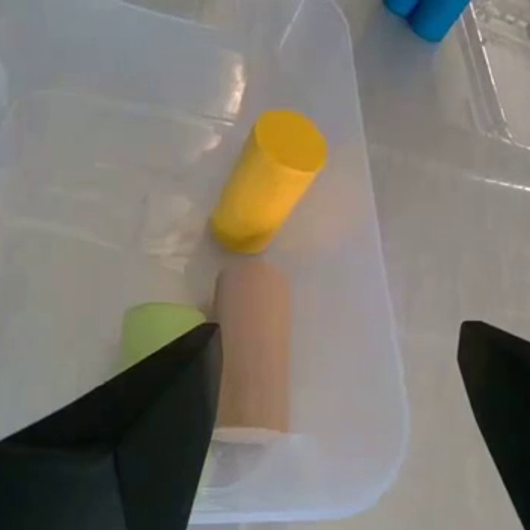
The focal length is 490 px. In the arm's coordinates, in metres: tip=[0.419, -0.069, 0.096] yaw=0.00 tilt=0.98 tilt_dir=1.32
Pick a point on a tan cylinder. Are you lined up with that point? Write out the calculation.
Tan cylinder: at (252, 350)
Going straight down, the gripper lands at: (254, 428)
Error right in the picture ≈ -0.002 m
Error up in the picture ≈ 0.026 m
Picture right, in the arm's axes = (cos(yaw), sin(yaw)) = (cos(0.00), sin(0.00)) = (1.000, 0.000)
Picture up, in the arm's axes = (-sin(yaw), cos(yaw)) = (0.000, 1.000)
Move = error right × picture right + error up × picture up = -0.002 × (1.000, 0.000) + 0.026 × (0.000, 1.000) = (-0.002, 0.026) m
Target = tip + move = (0.419, -0.069) + (-0.002, 0.026) = (0.417, -0.043) m
Distance to move = √((-0.002)² + 0.026²) = 0.026 m
Lined up (within 0.02 m)? 0.026 ≥ 0.02, so no
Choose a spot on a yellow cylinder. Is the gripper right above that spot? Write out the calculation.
Yellow cylinder: at (267, 179)
Going straight down, the gripper lands at: (254, 428)
Error right in the picture ≈ -0.006 m, after correcting for the viewing angle (in raw pixels, the point is right of the landing spot)
Error up in the picture ≈ 0.082 m
Picture right, in the arm's axes = (cos(yaw), sin(yaw)) = (cos(0.00), sin(0.00)) = (1.000, 0.000)
Picture up, in the arm's axes = (-sin(yaw), cos(yaw)) = (0.000, 1.000)
Move = error right × picture right + error up × picture up = -0.006 × (1.000, 0.000) + 0.082 × (0.000, 1.000) = (-0.006, 0.082) m
Target = tip + move = (0.419, -0.069) + (-0.006, 0.082) = (0.413, 0.013) m
Distance to move = √((-0.006)² + 0.082²) = 0.082 m
Lined up (within 0.02 m)? 0.082 ≥ 0.02, so no
